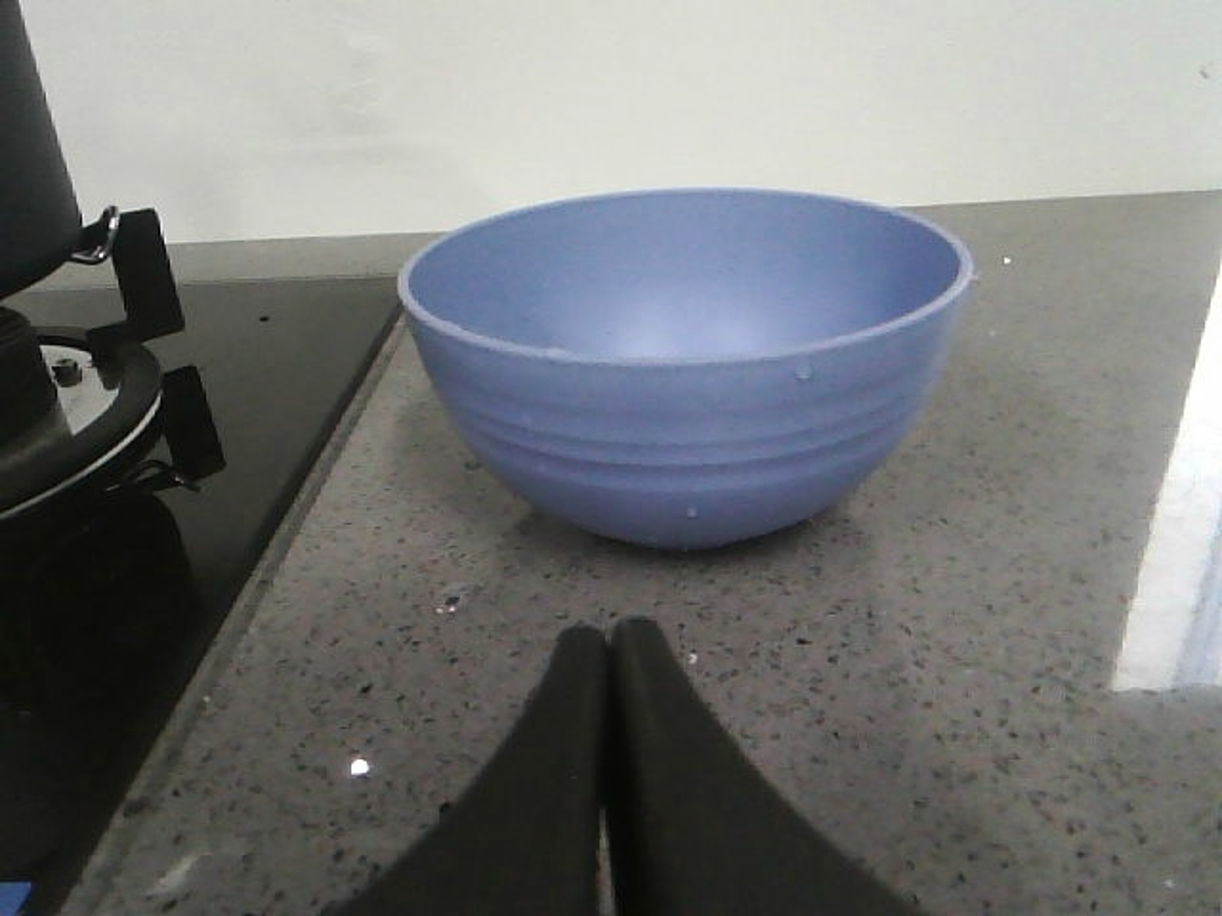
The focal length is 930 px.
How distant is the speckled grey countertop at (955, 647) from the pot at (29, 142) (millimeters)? 297 millimeters
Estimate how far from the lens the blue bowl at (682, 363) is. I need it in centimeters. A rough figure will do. 19 centimeters
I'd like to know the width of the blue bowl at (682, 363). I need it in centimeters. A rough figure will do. 12 centimeters
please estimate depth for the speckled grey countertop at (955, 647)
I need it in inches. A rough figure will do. 9 inches
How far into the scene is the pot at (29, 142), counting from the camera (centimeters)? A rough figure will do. 28 centimeters
